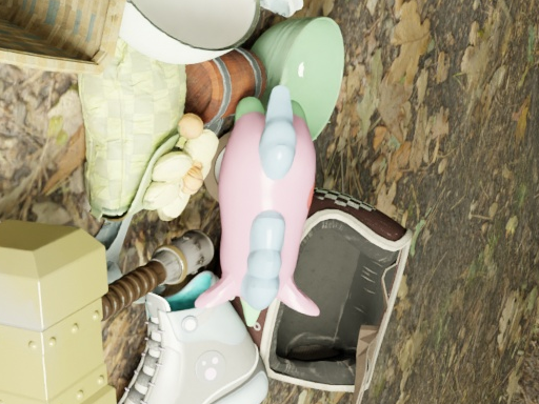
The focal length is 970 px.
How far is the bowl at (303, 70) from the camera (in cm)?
109.1
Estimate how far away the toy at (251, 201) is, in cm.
92.8
